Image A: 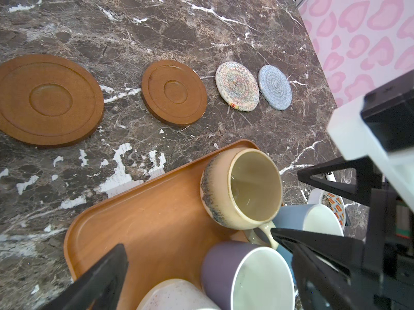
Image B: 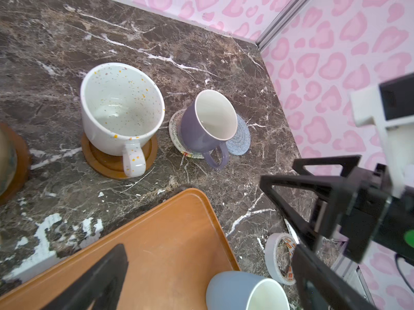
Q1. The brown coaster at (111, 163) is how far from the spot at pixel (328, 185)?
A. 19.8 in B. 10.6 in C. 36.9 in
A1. B.

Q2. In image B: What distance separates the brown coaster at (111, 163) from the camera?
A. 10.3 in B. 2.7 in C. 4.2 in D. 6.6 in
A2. A.

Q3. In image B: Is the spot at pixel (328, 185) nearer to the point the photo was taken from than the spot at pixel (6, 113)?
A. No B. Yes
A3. B.

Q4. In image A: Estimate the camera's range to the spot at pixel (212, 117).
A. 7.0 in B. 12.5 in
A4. B.

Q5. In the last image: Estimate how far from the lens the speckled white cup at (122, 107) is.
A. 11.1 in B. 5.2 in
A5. A.

